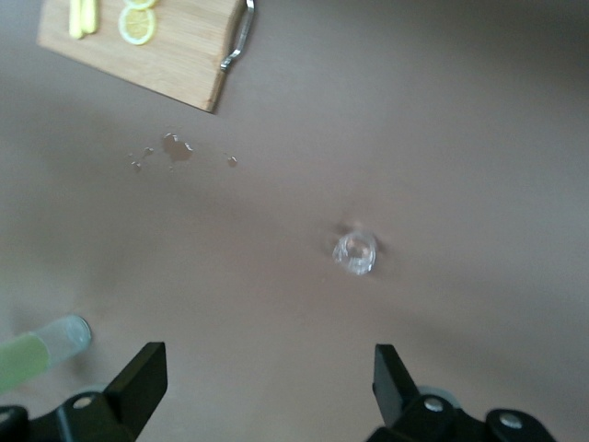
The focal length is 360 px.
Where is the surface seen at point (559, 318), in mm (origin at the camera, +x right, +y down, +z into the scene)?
(318, 116, 427)

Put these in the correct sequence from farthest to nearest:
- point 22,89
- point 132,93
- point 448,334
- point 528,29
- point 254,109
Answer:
point 22,89
point 132,93
point 254,109
point 448,334
point 528,29

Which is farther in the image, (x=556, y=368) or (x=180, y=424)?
(x=180, y=424)

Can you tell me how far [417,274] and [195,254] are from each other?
33.6cm

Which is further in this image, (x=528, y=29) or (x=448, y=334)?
(x=448, y=334)

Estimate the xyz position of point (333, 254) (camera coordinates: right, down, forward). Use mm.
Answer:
(51, 45, 499)

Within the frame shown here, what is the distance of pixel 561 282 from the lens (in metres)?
0.421

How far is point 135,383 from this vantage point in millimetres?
122

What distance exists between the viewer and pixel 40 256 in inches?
26.47

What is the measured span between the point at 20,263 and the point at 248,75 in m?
0.586

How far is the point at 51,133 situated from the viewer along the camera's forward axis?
2.037 ft

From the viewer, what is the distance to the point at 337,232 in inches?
19.41

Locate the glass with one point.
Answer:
(354,253)

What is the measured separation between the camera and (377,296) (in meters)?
0.489

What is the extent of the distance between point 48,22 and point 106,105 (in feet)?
0.511

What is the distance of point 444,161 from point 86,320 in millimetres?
670

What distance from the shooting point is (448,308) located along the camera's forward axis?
1.521 ft

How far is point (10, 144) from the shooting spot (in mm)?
653
